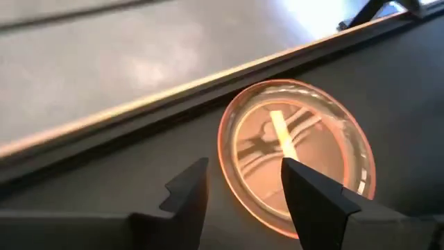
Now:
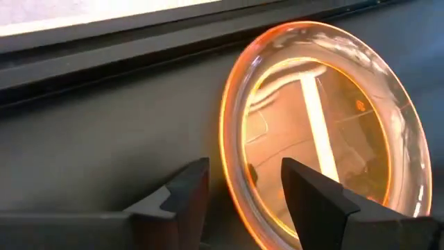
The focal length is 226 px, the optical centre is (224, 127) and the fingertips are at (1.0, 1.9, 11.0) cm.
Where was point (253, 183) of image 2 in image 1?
[244, 180]
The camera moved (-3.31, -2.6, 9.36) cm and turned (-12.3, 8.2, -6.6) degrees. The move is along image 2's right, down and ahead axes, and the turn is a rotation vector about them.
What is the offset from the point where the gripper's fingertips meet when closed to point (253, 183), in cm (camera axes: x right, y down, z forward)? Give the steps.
Same point in image 1: (244, 180)
Lens distortion: small
Without the rotation = (244, 180) rotated by (12.3, -8.2, 6.6) degrees = (208, 131)
Disparity in y = 131 − 183 = -52 px
Pixels from centre = 131 − 127 = 4 px
Depth = (focal length × move down − pixels from centre × move ahead) ÷ disparity = (226 × (-2.6) − 4 × 9.36) ÷ (-52) = (-587.6 − 37.44) ÷ (-52) = -625.04 ÷ (-52) = 12.0 cm
Right of the camera = (x − centre x) × depth ÷ focal length = (253 − 224) × 12.0 ÷ 226 = 1.5 cm
Down from the camera = (y − centre y) × depth ÷ focal length = (183 − 127) × 12.0 ÷ 226 = 3.0 cm
Offset = (right, down, depth) − fingertips = (1.5, 3.0, 12.0) − (1.0, 1.9, 11.0) = (0.5, 1.1, 1.0) cm
Would closing now pinch that exact spot? maybe
